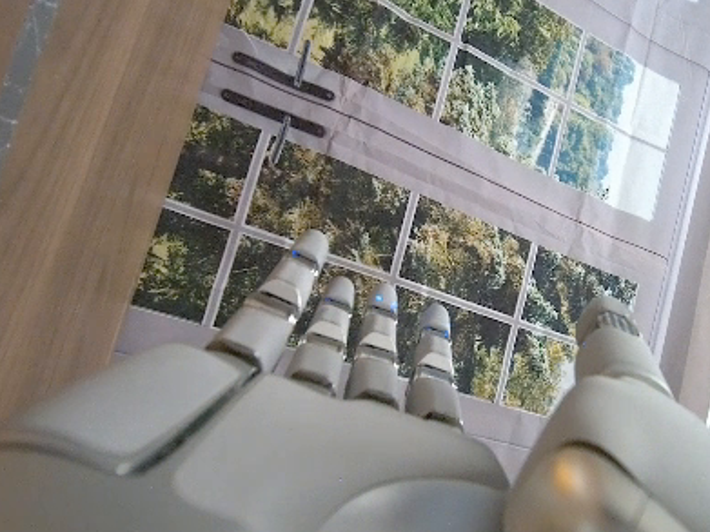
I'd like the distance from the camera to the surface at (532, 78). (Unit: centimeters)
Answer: 59.7
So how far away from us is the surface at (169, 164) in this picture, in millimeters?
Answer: 514
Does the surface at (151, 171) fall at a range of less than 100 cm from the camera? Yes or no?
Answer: yes
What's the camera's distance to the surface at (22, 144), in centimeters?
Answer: 29.1
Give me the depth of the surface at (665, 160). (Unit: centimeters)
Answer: 60.5
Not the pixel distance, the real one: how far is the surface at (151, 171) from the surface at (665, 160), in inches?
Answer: 29.1
